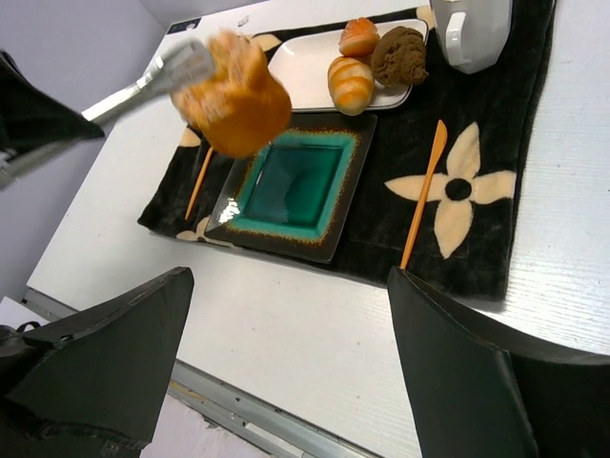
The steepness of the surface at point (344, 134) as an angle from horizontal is 15°.
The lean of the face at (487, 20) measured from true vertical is 2°.
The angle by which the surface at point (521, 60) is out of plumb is 88°.
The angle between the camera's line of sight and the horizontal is 53°.
